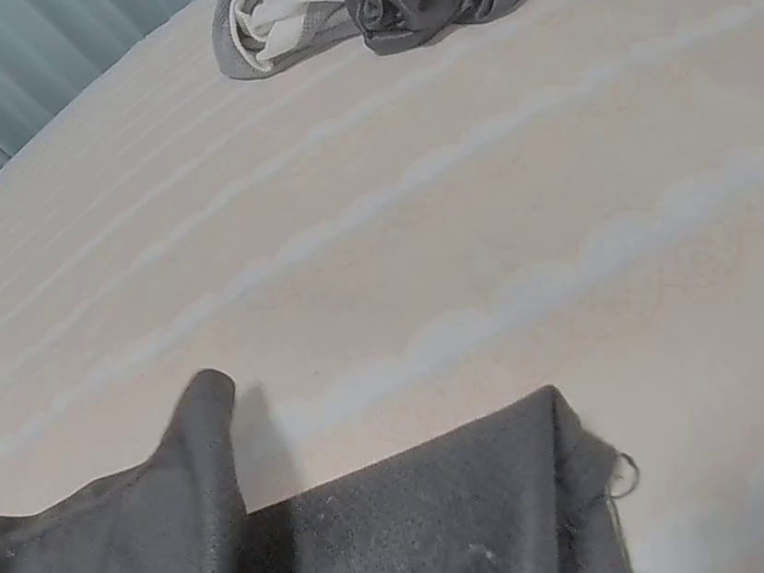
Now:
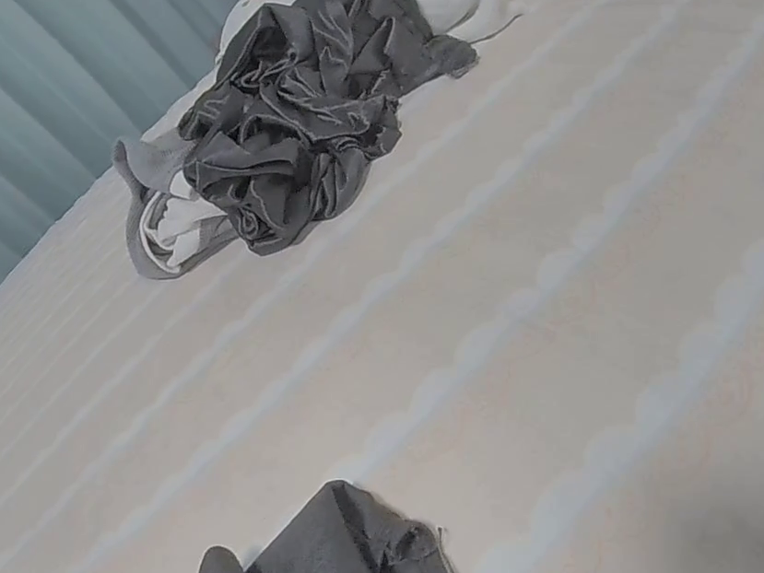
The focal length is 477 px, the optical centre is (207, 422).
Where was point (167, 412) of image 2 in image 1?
[218, 220]
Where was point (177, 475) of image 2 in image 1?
[210, 297]
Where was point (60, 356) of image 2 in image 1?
[114, 161]
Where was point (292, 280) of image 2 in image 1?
[419, 81]
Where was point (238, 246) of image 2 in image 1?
[353, 44]
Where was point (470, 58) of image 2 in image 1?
out of view
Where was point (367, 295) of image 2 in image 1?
[526, 106]
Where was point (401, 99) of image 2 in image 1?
out of view
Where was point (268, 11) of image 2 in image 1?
out of view
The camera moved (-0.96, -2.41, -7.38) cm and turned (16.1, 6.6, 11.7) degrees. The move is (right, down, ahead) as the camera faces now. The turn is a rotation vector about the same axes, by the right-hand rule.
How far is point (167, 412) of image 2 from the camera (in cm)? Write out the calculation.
In image 1: (218, 220)
Lens distortion: too large to triangulate
Depth by eye ≈ 32.5 cm
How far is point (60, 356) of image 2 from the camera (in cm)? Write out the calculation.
In image 1: (114, 161)
Lens distortion: too large to triangulate
Depth by eye ≈ 53.6 cm
